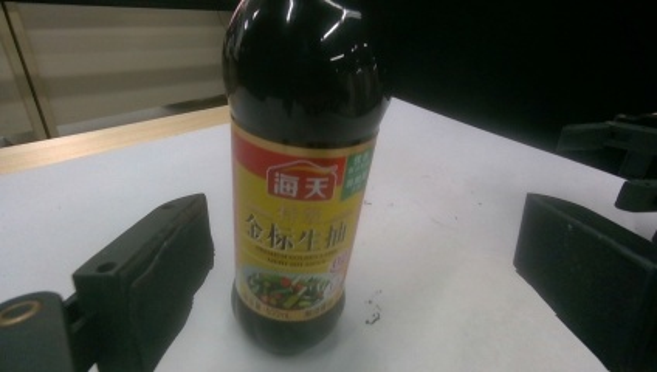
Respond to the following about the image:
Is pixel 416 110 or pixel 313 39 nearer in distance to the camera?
pixel 313 39

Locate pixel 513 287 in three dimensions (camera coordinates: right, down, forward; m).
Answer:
(0.143, 0.078, 0.259)

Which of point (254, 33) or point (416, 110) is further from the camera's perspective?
point (416, 110)

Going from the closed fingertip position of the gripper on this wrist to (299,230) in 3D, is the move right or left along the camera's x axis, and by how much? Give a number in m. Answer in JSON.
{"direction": "left", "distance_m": 0.021}

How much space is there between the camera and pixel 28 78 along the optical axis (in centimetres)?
115.0

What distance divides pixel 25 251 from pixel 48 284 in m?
0.040

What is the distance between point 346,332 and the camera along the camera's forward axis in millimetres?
207

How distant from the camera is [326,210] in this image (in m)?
0.134

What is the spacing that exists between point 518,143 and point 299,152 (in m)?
0.529

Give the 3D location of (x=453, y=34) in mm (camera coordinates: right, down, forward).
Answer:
(237, -289, 638)

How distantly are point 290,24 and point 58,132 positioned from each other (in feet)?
5.201

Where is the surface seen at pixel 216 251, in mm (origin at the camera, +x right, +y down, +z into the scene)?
(-84, 49, 249)

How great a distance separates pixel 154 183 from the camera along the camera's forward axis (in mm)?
310

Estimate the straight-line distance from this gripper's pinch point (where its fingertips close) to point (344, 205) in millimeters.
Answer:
26

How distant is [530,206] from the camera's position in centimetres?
8.5

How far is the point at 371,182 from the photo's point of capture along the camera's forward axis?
1.204 ft

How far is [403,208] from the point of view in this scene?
1.090 feet

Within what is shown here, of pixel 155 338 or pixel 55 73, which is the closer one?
pixel 155 338

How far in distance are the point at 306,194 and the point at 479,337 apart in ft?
0.551

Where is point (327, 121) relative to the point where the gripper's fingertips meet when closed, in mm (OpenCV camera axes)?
(-10, -29, 0)

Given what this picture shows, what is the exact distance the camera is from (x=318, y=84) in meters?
0.107

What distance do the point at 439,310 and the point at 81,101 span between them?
1.566 metres

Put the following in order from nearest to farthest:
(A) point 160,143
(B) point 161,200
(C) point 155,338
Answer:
(C) point 155,338
(B) point 161,200
(A) point 160,143

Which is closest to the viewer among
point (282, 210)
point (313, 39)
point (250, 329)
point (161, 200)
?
point (313, 39)

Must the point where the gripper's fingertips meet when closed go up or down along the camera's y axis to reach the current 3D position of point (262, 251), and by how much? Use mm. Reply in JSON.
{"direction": "down", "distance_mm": 21}

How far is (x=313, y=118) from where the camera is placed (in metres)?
0.112
